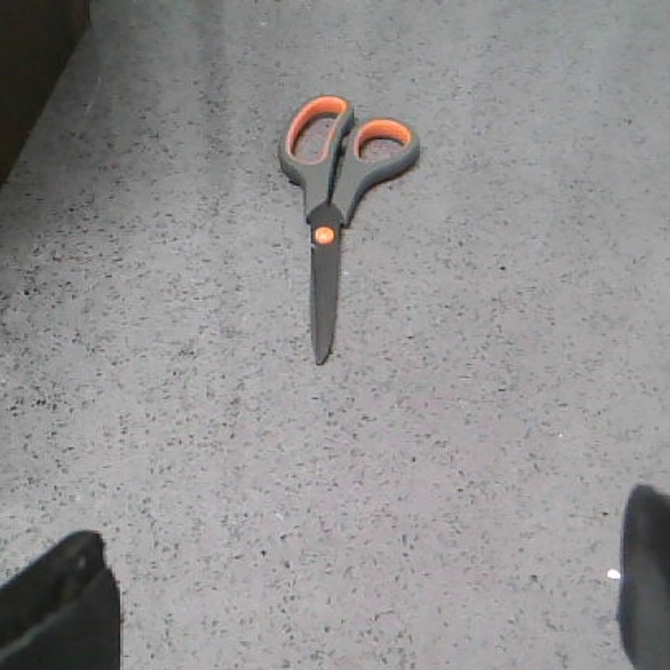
sideways + vertical offset from gripper axis to the scissors near (x=334, y=180)
0.8 inches to the left / 0.5 inches up
Tool tip moves 10 inches along its heading. Still short of the scissors near (x=334, y=180) afterwards? Return a boolean.
true
